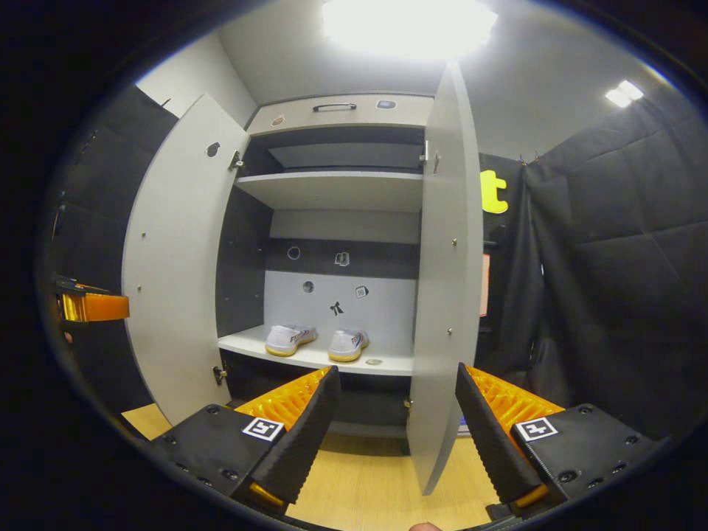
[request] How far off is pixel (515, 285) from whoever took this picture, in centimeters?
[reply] I'd say 96.3 cm.
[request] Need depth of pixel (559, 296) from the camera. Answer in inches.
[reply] Maybe 27.7 in.
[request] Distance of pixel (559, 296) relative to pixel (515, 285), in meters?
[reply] It comes to 0.269 m.
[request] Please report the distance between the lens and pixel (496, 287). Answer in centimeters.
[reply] It's about 98.1 cm away.
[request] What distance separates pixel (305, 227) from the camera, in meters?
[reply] Maybe 0.758 m.
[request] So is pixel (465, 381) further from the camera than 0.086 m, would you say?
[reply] Yes
